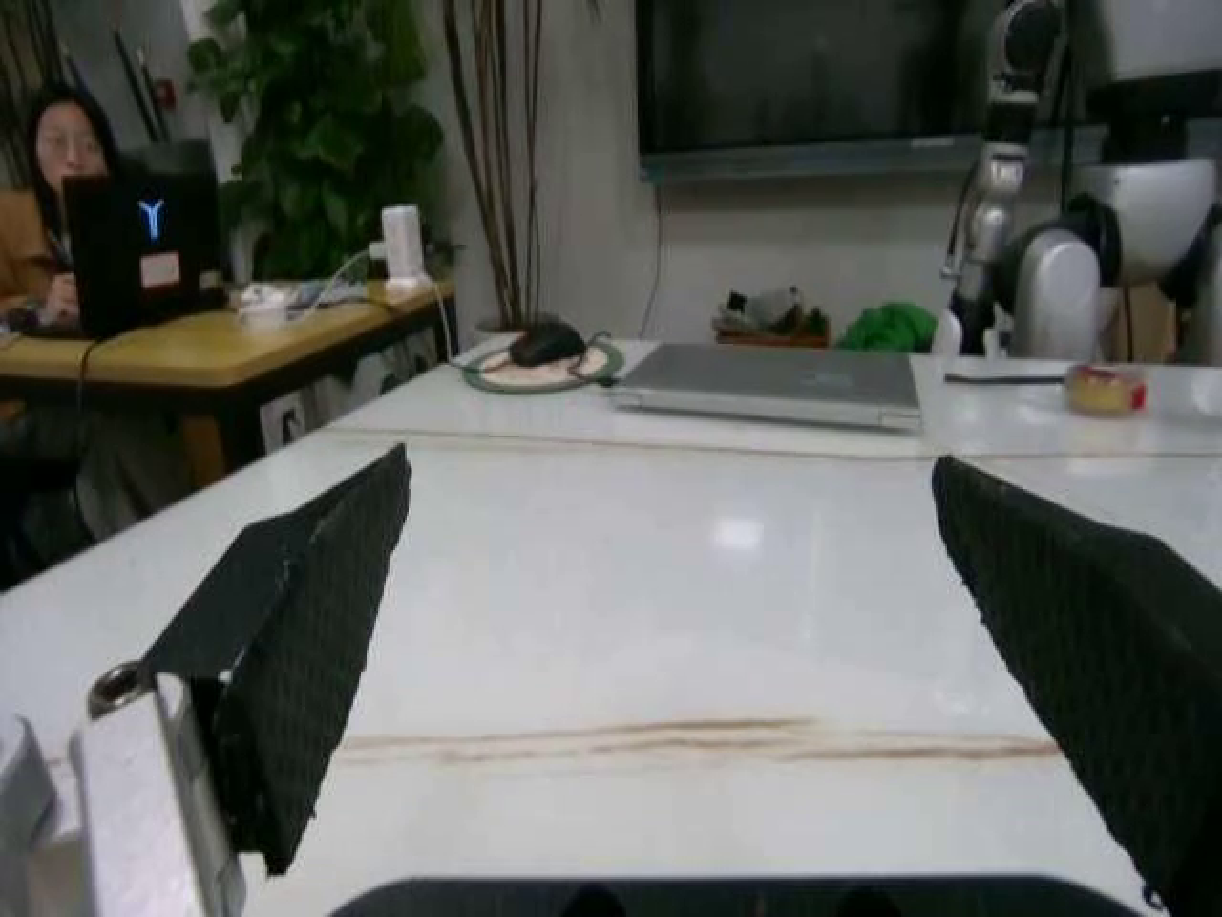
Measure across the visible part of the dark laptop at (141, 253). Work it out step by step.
True size ≈ 33.2 cm
Edges: (73, 259), (220, 248)
Size in pixels = √((220 − 73)² + (259 − 248)²) = 147 px
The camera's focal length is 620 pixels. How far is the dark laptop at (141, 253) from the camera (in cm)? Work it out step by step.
Distance = focal length × true size ÷ size in pixels = 620 × 33.2 ÷ 147 = 140.0 cm
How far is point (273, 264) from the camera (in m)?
2.458
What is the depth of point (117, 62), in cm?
286.8
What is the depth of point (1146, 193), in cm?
78.6
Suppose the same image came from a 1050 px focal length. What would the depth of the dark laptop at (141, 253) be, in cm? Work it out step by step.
Distance = focal length × true size ÷ size in pixels = 1050 × 33.2 ÷ 147 = 237.1 cm
